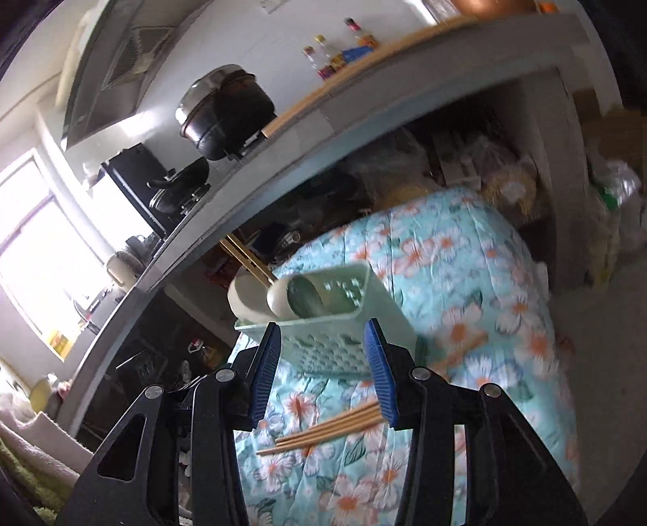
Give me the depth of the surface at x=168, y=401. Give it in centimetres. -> 6.4 cm.
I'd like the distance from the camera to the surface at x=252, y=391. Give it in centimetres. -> 7.3 cm.
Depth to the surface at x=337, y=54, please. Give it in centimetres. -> 62.0 cm.
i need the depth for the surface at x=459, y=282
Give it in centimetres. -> 28.3 cm.
